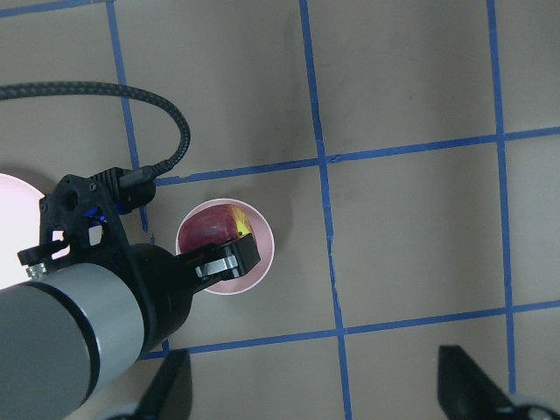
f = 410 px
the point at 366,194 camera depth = 53.7 centimeters
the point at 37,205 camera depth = 52.2 centimeters
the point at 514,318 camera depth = 56.2 centimeters
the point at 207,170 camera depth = 53.0 centimeters
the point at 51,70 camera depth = 51.1 centimeters
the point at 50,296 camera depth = 21.4 centimeters
